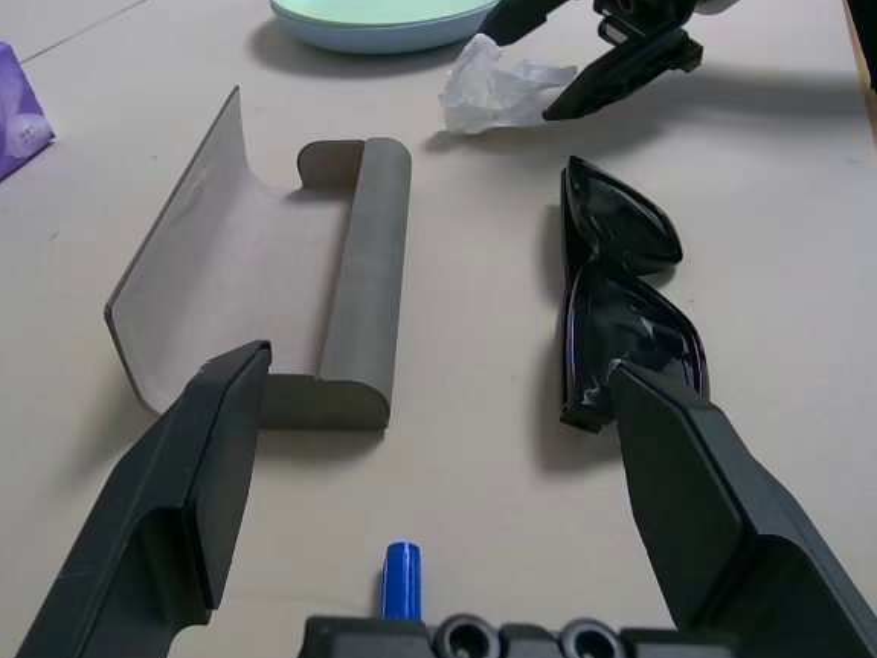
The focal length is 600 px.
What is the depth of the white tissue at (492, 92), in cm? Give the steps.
Actual size ≈ 5.6 cm
Edge pixels: (448, 76), (542, 110)
Apparent size = √((542 − 448)² + (110 − 76)²) = 100 px
Depth = focal length × actual size ÷ apparent size = 600 × 5.6 ÷ 100 = 33.6 cm
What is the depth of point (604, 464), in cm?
19.4
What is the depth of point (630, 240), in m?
0.245
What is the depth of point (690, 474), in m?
0.092
